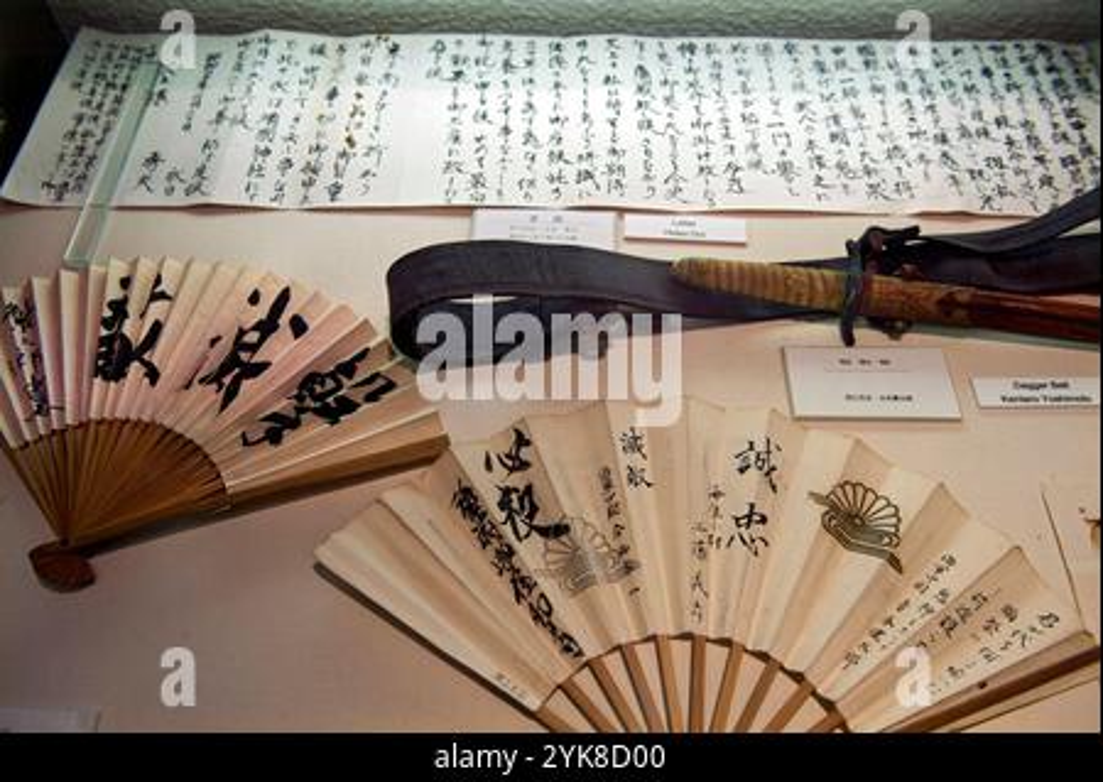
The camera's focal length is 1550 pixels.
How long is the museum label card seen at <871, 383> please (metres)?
It's about 0.096 m long.
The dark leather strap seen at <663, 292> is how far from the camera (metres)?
0.969 m from the camera.
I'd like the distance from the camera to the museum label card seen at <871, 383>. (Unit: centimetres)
Its depth is about 91.1 cm.
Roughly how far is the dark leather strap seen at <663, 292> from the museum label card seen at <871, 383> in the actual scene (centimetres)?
They're about 14.3 cm apart.
